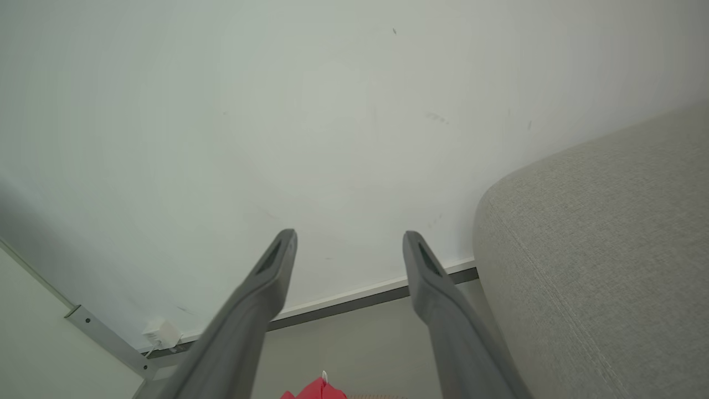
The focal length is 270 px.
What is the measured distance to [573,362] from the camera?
209 millimetres

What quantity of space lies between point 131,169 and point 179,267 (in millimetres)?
290

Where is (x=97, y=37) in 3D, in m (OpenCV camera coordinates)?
(-0.479, -0.302, 0.479)

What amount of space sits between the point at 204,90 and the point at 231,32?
0.119 metres

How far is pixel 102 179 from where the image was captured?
622 mm

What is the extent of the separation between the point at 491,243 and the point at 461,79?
11.40 inches

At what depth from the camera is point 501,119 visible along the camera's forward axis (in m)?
0.501

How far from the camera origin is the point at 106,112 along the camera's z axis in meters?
0.546

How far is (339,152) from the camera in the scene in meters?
0.552

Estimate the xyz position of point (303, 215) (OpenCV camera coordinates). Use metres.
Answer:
(-0.114, 0.040, 0.628)

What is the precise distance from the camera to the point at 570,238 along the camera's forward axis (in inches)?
10.50

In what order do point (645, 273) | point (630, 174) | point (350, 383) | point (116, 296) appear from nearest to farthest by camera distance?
point (645, 273), point (630, 174), point (350, 383), point (116, 296)

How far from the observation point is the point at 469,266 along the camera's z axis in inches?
25.98

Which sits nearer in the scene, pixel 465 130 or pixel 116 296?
pixel 465 130

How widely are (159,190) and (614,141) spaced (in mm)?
846

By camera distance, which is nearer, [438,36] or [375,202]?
[438,36]

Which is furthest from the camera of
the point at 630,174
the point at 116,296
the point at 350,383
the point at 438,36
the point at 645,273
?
the point at 116,296

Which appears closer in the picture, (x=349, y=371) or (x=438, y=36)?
(x=438, y=36)

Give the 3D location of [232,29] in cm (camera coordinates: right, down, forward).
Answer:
(-20.9, -29.4, 46.1)

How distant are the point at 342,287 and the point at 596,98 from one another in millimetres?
684

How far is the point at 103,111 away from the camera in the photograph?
54.4 cm

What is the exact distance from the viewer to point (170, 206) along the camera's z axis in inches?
25.30

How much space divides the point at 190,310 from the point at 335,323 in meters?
0.453
